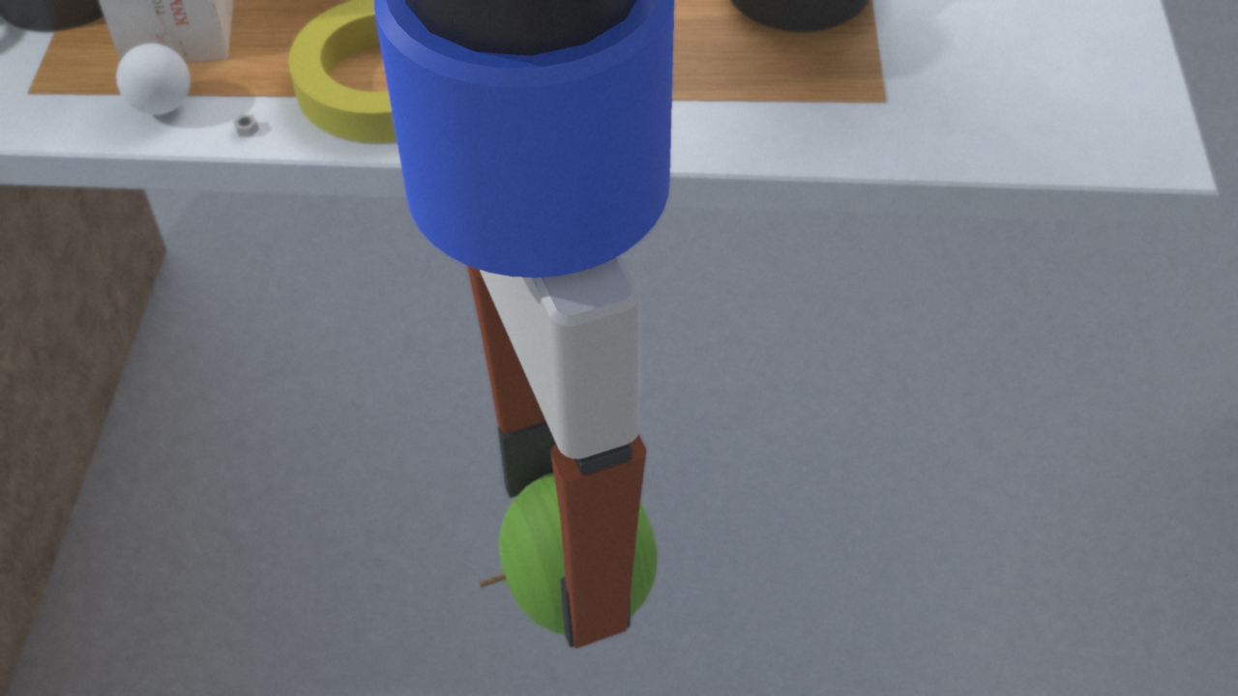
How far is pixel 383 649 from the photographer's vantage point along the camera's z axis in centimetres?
169.3

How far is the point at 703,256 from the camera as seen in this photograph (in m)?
2.09

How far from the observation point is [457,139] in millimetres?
337

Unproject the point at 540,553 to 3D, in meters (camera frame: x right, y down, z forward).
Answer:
(-0.028, 0.074, 0.514)

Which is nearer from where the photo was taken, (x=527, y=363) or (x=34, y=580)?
(x=527, y=363)

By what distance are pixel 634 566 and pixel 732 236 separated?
1.62 meters

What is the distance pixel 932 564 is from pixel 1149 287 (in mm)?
586

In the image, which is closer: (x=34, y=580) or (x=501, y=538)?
(x=501, y=538)

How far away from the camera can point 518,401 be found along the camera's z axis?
1.700ft

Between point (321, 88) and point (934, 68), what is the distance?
383mm

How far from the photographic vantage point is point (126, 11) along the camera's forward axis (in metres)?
0.88

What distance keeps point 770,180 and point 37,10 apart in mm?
488

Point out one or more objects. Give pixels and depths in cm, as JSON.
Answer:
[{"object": "nut", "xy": [246, 125], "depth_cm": 88.1}]

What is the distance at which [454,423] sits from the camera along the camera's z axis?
190.3 centimetres

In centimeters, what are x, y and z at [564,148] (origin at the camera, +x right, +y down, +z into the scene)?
(-1.3, -4.7, 33.6)

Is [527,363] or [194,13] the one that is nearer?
[527,363]

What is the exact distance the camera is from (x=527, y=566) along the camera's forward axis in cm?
51.7

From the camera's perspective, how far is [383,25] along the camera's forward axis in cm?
33.4
